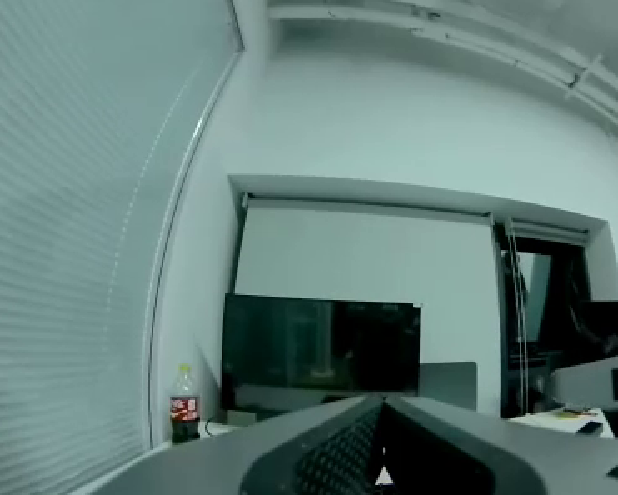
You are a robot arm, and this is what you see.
For this image, determine the depth of the monitor at (318, 354). Reply in plain English. Answer: 28.8 inches.
Is the spot at pixel (477, 99) less than 90 inches from the camera? Reply YES or NO. Answer: YES.
What's the depth to the spot at pixel (515, 249)? Reply in plain English. Answer: Somewhere near 45.3 inches.
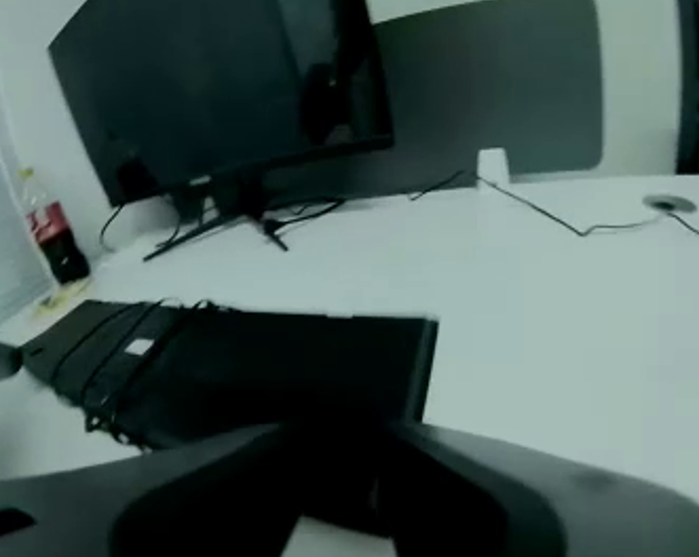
For this image, determine the depth of the spot at pixel (136, 36). Reply in plain English. Answer: 13.6 inches.
Is the keyboard at (254, 359) less than 18 inches from the camera? Reply YES or NO. Answer: YES.
What's the depth to the spot at pixel (258, 41)? Reply in plain English. Answer: Somewhere near 12.4 inches.
